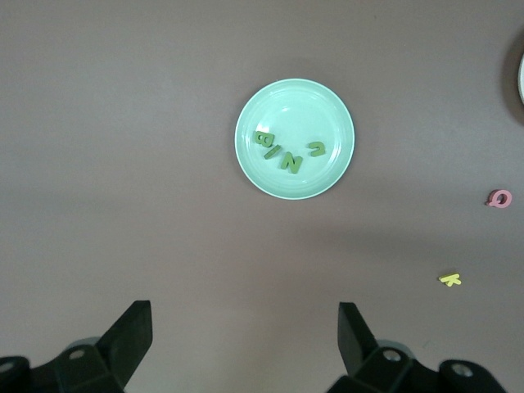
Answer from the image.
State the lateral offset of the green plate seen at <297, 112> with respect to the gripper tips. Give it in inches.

Maybe 2.6 inches right.

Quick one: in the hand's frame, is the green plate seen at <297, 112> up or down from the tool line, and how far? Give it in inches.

It's 7.0 inches up in the gripper's frame.

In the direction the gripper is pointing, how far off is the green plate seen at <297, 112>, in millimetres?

Approx. 393 millimetres.

